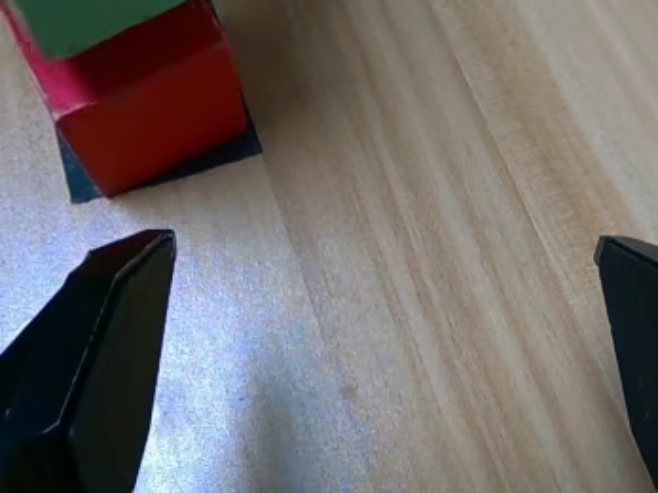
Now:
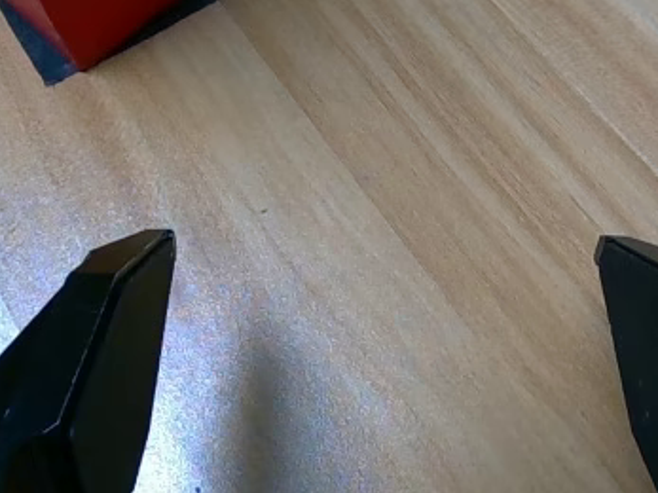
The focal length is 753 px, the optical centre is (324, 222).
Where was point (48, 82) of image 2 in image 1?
[74, 199]
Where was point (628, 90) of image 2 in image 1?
hidden
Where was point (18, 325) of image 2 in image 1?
out of view
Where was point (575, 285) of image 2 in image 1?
out of view
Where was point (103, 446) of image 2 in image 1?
on the gripper
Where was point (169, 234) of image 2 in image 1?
on the gripper
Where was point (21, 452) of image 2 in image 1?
on the gripper
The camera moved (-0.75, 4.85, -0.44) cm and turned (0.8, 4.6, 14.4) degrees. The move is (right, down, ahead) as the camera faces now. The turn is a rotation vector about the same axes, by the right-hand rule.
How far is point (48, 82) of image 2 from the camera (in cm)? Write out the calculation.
Match in image 1: (74, 199)
Lens distortion: small
Corrected for the turn = (74, 199) rotated by (-0.8, -4.6, -14.4) degrees = (9, 281)
Disparity in y = 281 - 82 = 199 px
Pixels from centre = 281 - 222 = 59 px
Depth = (focal length × move down - pixels from centre × move ahead) / disparity = (753 × 4.85 - 59 × (-0.44)) / 199 = (3652.05 - (-25.96)) / 199 = 3678.01 / 199 = 18.5 cm
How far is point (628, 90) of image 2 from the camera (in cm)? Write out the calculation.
Match in image 1: hidden, so can't triangulate
Depth ≈ 17.8 cm
